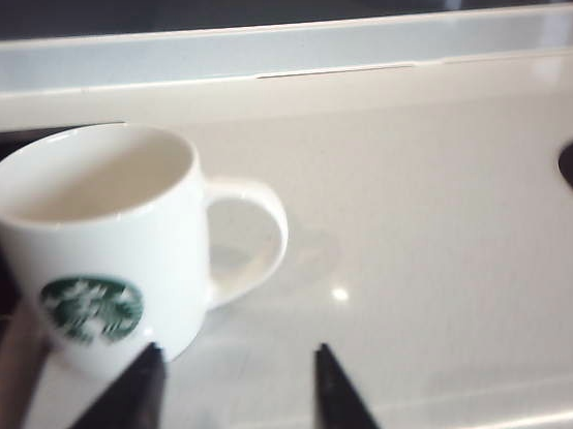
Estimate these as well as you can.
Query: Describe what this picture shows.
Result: A white mug with a round green logo stands on a shiny pale surface, with two dark gripper tips visible at the bottom edge.
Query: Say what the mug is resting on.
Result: A glossy pale surface
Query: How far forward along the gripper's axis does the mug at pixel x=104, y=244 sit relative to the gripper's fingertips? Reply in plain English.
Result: Still 6.7 centimeters.
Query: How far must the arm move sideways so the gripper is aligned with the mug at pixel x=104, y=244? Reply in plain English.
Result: Best guess: 5.6 centimeters to the left.
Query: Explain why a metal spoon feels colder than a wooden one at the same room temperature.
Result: Metal conducts heat away from your hand faster than wood does.
